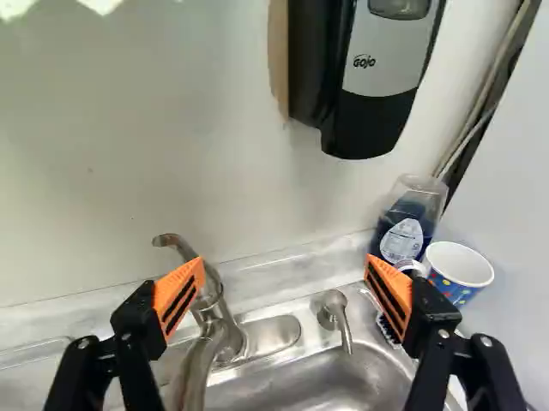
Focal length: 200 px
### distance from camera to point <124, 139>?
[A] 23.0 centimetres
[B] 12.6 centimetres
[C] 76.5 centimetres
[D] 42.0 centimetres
[A]

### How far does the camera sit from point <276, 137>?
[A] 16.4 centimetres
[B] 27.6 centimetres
[B]

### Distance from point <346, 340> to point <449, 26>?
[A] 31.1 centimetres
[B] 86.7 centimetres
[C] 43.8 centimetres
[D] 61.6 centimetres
[C]

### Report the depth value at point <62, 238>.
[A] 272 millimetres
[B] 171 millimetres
[A]

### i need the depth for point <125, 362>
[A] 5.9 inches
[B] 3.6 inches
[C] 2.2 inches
[B]

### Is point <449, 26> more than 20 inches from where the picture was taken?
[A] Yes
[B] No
[B]

